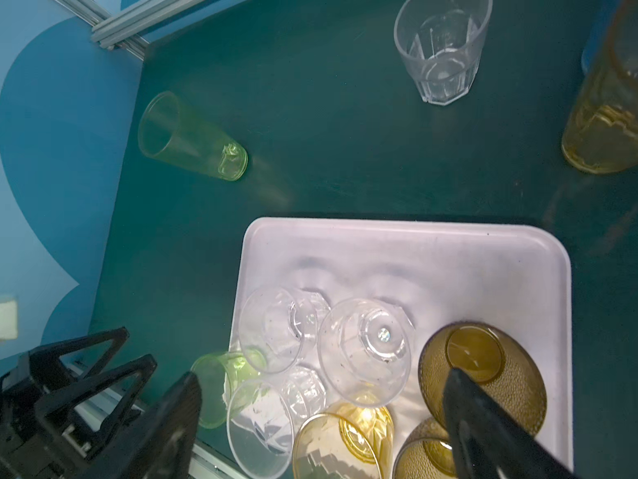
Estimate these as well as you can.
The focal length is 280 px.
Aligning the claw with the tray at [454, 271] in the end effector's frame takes 14.9 cm right and 7.7 cm down.
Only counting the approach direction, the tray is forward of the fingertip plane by 18.6 cm.
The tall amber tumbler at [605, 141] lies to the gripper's right.
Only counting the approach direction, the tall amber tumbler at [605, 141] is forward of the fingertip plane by 16.0 cm.
